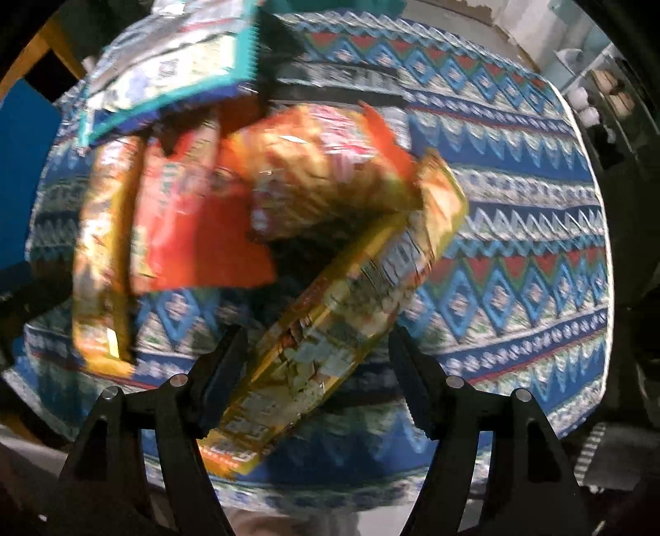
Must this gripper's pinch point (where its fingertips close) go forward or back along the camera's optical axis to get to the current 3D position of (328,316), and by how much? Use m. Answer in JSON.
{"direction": "back", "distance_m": 0.030}

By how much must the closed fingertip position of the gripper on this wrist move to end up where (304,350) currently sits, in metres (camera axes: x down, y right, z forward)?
(-0.003, -0.007, -0.031)

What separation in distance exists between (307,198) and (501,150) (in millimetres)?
185

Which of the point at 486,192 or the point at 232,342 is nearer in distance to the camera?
the point at 232,342

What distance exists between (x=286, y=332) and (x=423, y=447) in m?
0.112

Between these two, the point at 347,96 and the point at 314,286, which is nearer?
the point at 314,286

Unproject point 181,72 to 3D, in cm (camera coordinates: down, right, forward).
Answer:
(-9.6, -6.8, 8.4)

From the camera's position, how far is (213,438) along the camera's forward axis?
0.301 ft

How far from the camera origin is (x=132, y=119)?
0.100 meters

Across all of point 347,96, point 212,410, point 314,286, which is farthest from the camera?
point 347,96

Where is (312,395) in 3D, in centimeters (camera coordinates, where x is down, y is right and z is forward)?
(5.6, -0.3, 10.0)

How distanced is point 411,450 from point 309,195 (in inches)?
5.89

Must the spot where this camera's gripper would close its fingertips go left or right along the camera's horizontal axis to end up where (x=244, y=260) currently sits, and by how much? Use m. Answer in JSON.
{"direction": "left", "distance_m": 0.034}

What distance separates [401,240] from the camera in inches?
4.26

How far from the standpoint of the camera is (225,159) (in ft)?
0.374

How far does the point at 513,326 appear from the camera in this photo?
13.9 cm

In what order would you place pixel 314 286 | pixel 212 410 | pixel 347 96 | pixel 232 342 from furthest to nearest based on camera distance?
1. pixel 347 96
2. pixel 314 286
3. pixel 232 342
4. pixel 212 410

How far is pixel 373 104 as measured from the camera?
0.451 ft

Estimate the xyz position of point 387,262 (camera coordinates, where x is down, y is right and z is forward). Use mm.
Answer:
(-2, 29, 106)

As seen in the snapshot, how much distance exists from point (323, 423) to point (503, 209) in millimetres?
192

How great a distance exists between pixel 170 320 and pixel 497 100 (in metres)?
0.331

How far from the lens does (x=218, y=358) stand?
3.30 inches

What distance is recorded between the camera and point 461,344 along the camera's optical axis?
0.453 feet

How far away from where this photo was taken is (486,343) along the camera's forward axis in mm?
138

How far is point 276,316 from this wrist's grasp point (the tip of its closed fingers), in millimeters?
28

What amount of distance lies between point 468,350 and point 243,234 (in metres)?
0.149
